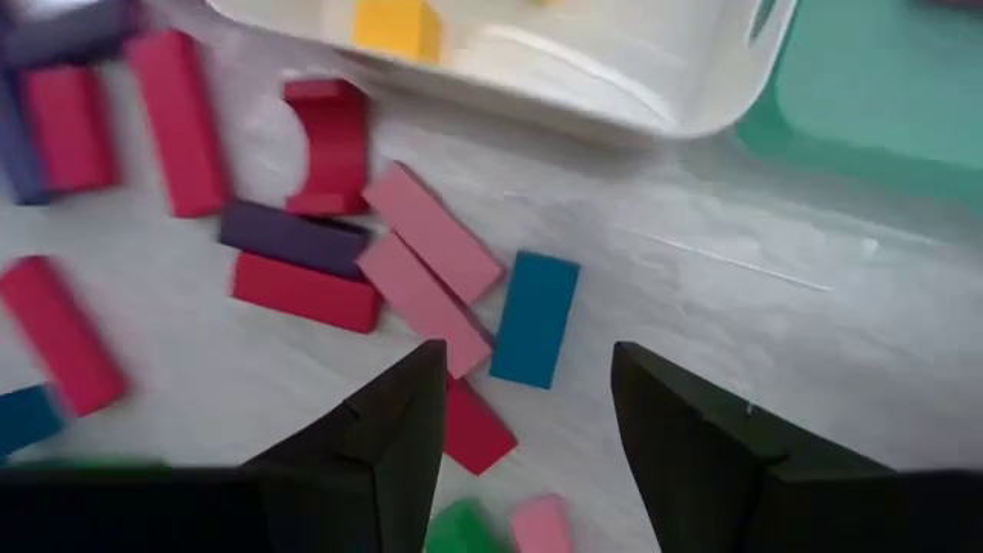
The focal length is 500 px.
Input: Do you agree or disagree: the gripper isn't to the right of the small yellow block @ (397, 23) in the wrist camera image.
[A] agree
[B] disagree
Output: [B] disagree
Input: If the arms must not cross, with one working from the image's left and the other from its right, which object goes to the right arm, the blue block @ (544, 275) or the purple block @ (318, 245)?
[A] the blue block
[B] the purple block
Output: [A] the blue block
